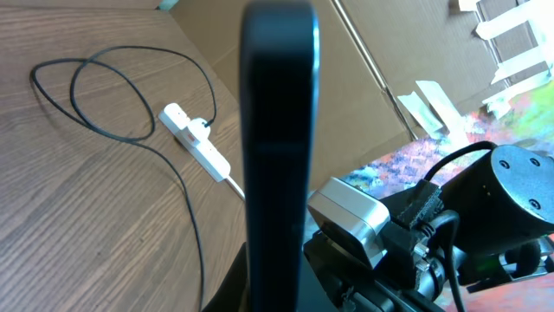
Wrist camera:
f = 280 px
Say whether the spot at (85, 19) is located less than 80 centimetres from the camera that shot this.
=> yes
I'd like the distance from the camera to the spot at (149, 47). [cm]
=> approx. 70.5 centimetres
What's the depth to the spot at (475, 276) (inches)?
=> approx. 9.3 inches
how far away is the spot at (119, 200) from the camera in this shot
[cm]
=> approx. 43.5 centimetres
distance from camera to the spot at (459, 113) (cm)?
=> approx. 92.6 centimetres
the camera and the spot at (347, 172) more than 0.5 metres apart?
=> yes
